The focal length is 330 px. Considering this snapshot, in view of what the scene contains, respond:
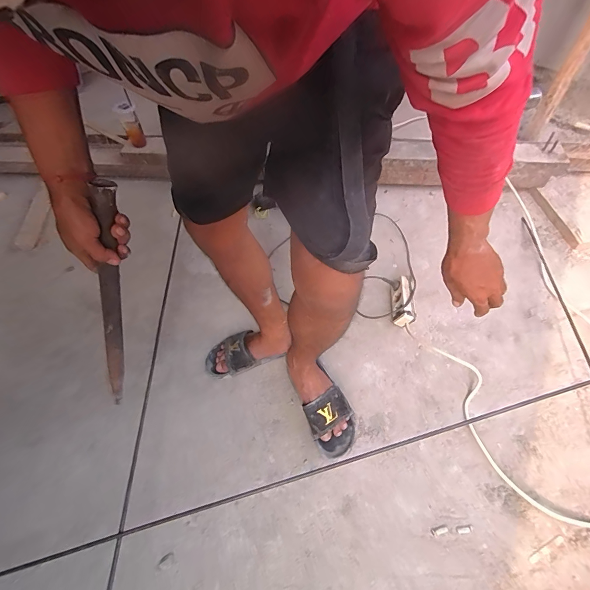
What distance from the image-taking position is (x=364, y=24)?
348 millimetres

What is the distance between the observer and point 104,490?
775mm

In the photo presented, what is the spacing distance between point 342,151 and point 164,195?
3.733 feet

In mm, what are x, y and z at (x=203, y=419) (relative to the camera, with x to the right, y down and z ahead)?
(-243, 329, 880)

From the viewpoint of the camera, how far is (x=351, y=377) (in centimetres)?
91.3

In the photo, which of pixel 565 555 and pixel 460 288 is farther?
pixel 565 555

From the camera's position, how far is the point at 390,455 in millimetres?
789

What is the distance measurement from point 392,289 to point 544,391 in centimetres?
46.9

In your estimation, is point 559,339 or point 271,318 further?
point 559,339

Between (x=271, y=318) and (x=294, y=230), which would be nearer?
(x=294, y=230)

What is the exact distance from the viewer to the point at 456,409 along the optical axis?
0.844 meters

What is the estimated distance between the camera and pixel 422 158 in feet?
4.091

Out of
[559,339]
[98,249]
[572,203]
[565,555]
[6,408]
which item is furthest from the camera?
[572,203]

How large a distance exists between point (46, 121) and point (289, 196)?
301mm

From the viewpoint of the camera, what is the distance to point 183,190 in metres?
0.582

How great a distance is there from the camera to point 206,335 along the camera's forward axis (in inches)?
40.48

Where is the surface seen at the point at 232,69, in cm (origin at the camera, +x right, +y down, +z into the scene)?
(-3.7, -13.3, 19.7)

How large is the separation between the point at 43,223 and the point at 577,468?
1872 mm

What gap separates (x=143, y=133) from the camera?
4.302ft

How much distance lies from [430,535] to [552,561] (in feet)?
0.759

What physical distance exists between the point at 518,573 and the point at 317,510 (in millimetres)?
399

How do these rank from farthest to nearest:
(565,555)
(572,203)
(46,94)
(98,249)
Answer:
(572,203), (565,555), (98,249), (46,94)

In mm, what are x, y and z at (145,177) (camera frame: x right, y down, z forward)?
(-586, -459, 1305)
